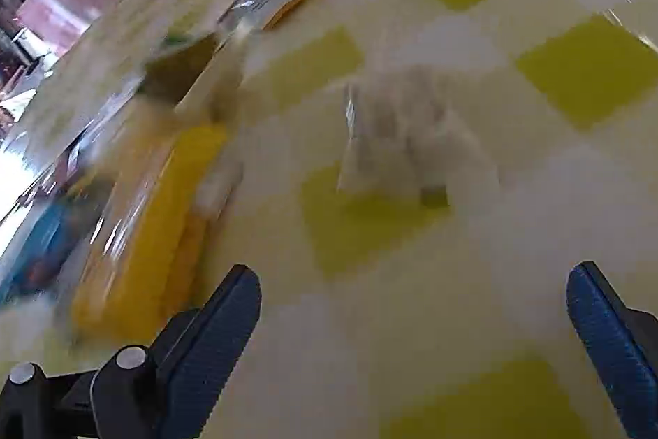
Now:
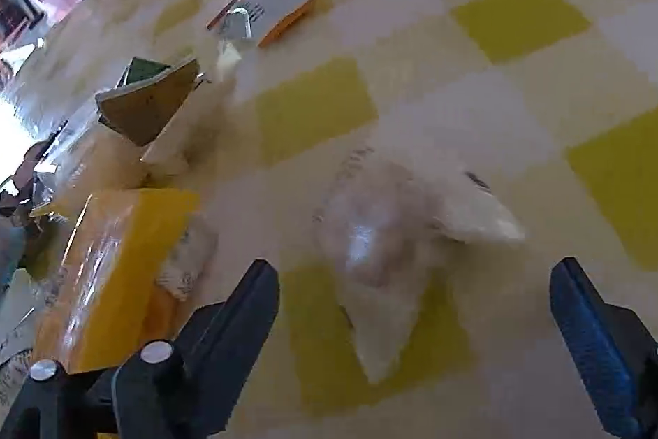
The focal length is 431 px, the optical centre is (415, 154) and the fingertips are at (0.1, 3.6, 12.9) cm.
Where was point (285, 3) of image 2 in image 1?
out of view
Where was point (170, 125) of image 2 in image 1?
[199, 79]
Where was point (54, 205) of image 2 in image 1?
[95, 171]
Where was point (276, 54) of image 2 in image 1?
[278, 34]
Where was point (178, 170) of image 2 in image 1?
[204, 126]
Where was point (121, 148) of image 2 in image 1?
[156, 109]
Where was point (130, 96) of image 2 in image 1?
[169, 58]
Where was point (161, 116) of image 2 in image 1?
[192, 72]
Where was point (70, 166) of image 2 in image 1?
[109, 135]
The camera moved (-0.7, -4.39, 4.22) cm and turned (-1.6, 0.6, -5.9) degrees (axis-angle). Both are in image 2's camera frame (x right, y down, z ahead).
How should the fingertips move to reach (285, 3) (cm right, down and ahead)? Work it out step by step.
In image 1: out of view, so can't triangulate
Depth: about 24.9 cm
Right of the camera: about -8.1 cm
Down from the camera: about -9.5 cm
From the fingertips = (right, down, depth) - fingertips = (-8.1, -9.5, 24.9) - (0.1, 3.6, 12.9) = (-8.2, -13.1, 12.0) cm
Would closing now pinch that exact spot? no
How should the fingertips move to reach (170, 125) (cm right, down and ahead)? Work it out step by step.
In image 1: (199, 79)
Lens distortion: too large to triangulate
Depth: about 16.3 cm
Right of the camera: about -10.5 cm
Down from the camera: about -1.2 cm
From the fingertips = (right, down, depth) - fingertips = (-10.5, -1.2, 16.3) - (0.1, 3.6, 12.9) = (-10.6, -4.8, 3.4) cm
Would closing now pinch that exact spot? no
